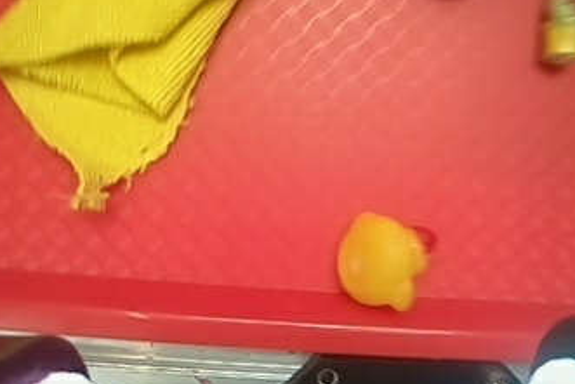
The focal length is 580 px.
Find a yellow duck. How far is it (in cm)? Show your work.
Location: (383, 254)
Opposite edges: (366, 302), (396, 221)
Apparent size = √((396 - 366)² + (302 - 221)²) = 86 px
True size ≈ 3.0 cm
Depth = focal length × true size / apparent size = 580 × 3.0 / 86 = 20.2 cm
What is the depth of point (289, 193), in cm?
21.5
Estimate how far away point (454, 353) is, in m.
0.200
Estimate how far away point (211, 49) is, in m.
0.214
